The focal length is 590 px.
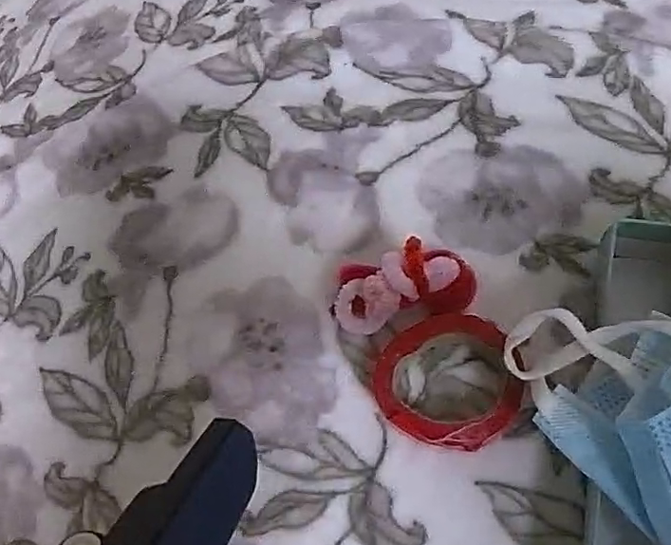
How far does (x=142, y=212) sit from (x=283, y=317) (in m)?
0.099

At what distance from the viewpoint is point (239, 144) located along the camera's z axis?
0.969 feet

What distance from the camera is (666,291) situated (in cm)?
22.4

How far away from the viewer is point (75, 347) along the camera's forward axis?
26.4cm

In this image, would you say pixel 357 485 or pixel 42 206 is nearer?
pixel 357 485

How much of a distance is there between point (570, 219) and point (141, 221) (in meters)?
0.210

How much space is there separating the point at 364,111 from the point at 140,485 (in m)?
0.208

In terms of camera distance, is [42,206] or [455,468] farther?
[42,206]

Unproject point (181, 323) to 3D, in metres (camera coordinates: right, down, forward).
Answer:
(-0.071, 0.023, 0.260)

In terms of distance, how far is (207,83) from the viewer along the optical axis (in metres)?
0.306

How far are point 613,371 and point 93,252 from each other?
248 millimetres

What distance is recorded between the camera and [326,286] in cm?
25.6

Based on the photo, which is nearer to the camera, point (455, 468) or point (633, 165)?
point (455, 468)

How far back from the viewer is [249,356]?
0.816ft

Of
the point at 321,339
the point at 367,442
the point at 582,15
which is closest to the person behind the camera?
the point at 367,442

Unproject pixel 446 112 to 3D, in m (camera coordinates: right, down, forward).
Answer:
(0.054, -0.081, 0.284)

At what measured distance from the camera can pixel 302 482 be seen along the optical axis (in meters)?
0.224

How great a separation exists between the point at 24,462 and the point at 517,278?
251mm

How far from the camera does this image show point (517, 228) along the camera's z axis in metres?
0.252

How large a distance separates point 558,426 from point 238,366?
135 mm

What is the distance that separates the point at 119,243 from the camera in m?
0.284

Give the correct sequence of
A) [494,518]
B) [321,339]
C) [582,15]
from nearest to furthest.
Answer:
[494,518], [321,339], [582,15]

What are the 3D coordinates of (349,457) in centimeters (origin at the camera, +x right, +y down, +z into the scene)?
(0.4, 7.3, 22.5)
